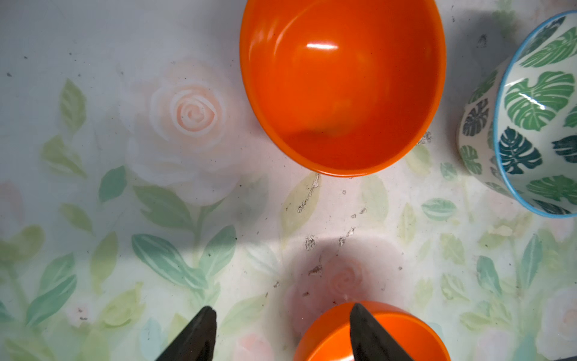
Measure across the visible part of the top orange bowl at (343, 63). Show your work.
True span ≈ 11.0 cm
Edge pixels: (245, 88), (442, 88)
Span in pixels = 442 - 245 = 197 px
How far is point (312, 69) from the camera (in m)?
0.149
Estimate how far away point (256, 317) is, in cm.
17.0
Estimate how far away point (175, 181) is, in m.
0.150
